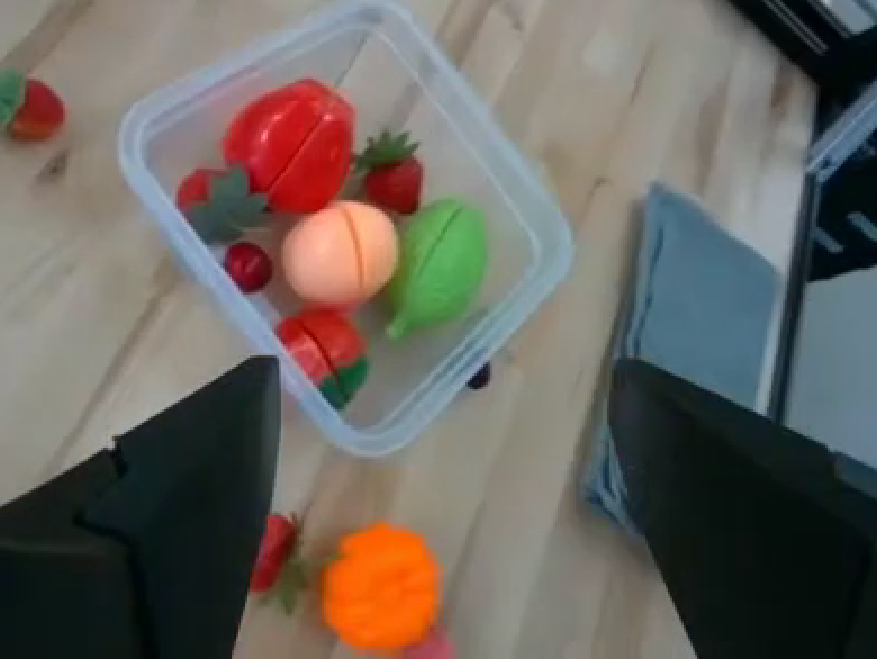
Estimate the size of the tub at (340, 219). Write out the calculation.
Actual size: about 16.8 cm
Opposite edges: (228, 59), (483, 364)
Apparent size = sqrt((483 - 228)^2 + (364 - 59)^2) = 398 px
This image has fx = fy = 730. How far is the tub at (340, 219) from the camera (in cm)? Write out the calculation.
Distance = focal length * actual size / apparent size = 730 * 16.8 / 398 = 30.8 cm
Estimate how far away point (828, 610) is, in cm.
6.2
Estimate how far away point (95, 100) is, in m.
0.34
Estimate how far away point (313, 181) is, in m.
0.33
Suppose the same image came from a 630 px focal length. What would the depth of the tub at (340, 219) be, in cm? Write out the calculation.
Distance = focal length * actual size / apparent size = 630 * 16.8 / 398 = 26.6 cm
